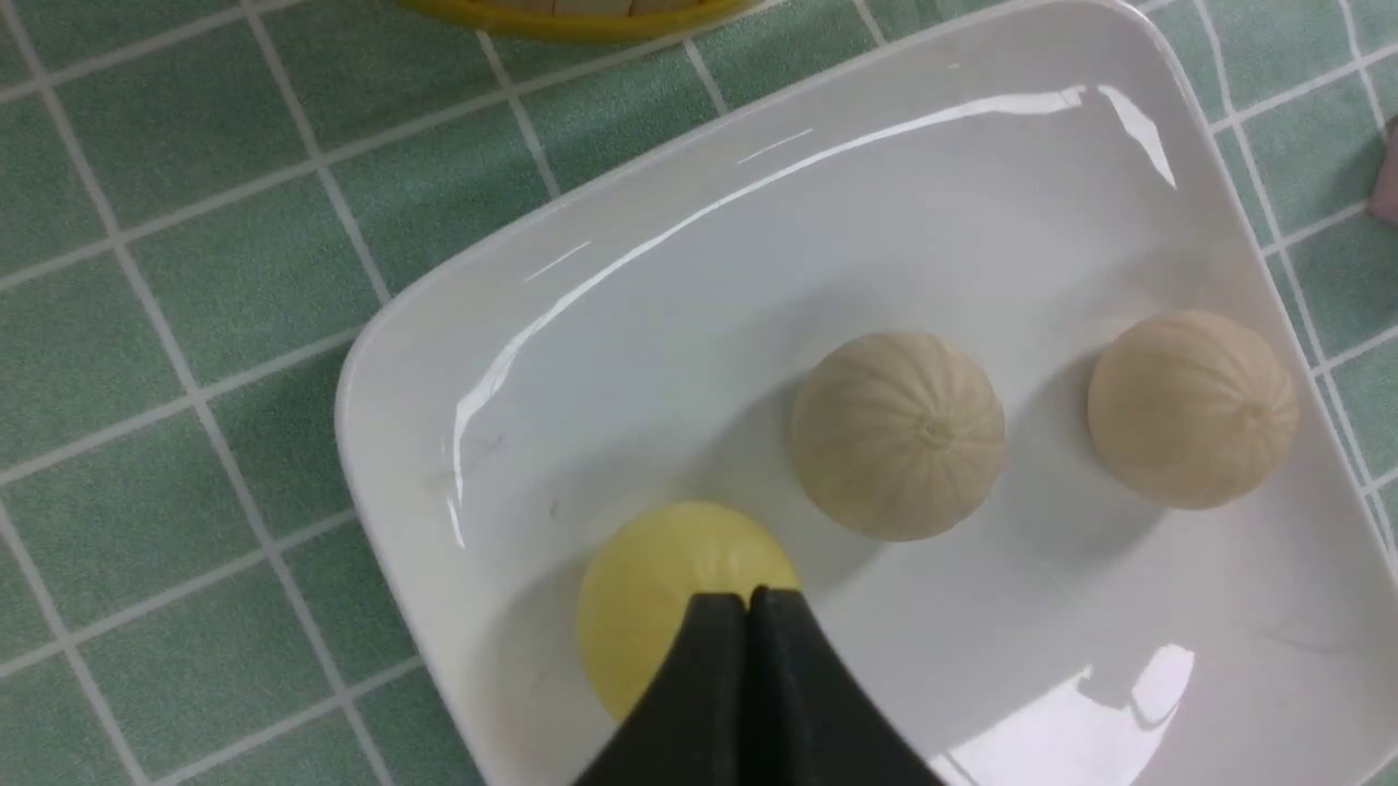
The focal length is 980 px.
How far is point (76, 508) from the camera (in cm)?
22.4
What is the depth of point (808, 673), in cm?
9.3
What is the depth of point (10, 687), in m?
0.22
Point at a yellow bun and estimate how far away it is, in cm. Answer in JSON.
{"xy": [644, 590], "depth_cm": 21.3}
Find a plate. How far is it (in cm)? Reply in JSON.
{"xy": [763, 273], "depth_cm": 25.3}
